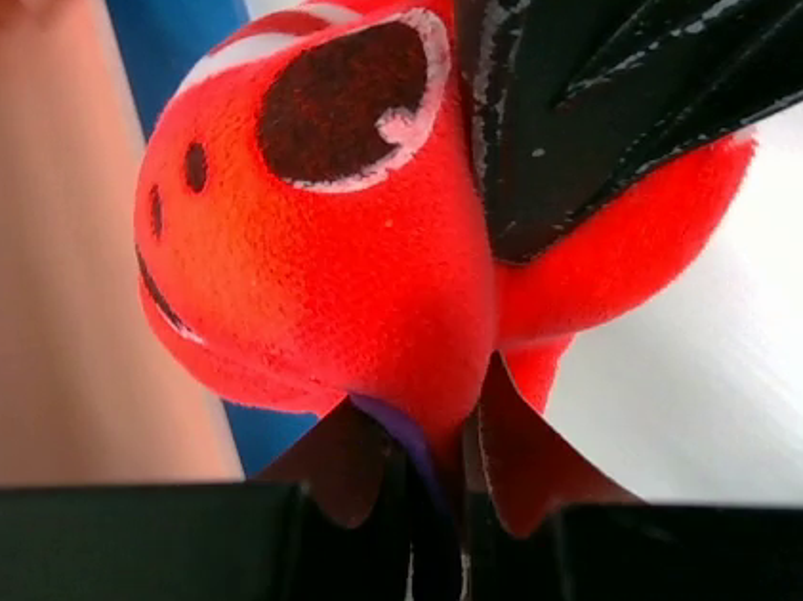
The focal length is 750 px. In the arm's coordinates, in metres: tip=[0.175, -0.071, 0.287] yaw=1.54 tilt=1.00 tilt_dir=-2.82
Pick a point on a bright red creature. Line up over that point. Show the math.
Bright red creature: at (311, 222)
Going straight down, the gripper lands at: (437, 354)
Offset right in the picture ≈ 0.018 m (measured parallel to the ground, though from here the point appears left of the landing spot)
Offset up in the picture ≈ 0.022 m
Picture right, in the arm's axes = (cos(yaw), sin(yaw)) = (cos(1.54), sin(1.54)) = (0.031, 1.000)
Picture up, in the arm's axes = (-sin(yaw), cos(yaw)) = (-1.000, 0.031)
Move = offset right * picture right + offset up * picture up = 0.018 * (0.031, 1.000) + 0.022 * (-1.000, 0.031) = (-0.021, 0.019) m
New position = tip + move = (0.175, -0.071) + (-0.021, 0.019) = (0.154, -0.052) m
Length of the move = sqrt((-0.021)^2 + 0.019^2) = 0.028 m
Lined up before the move (within 0.02 m)? 0.028 >= 0.02, so no
